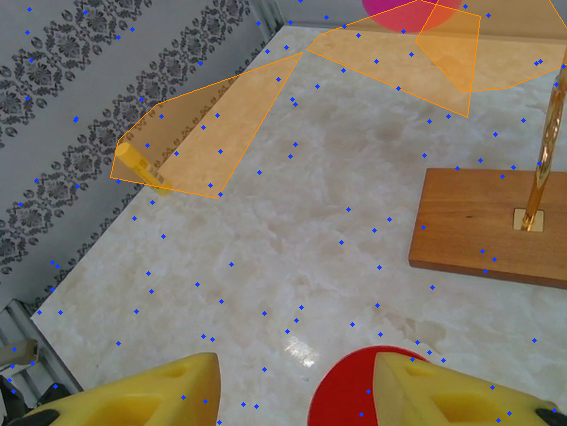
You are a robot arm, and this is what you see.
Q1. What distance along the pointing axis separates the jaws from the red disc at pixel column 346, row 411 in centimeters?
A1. Close to 7.2 cm.

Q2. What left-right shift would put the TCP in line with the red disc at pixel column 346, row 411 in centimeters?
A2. Something like 2.9 cm right.

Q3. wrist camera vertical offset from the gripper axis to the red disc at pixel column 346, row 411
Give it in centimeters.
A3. You need 10.7 cm down.

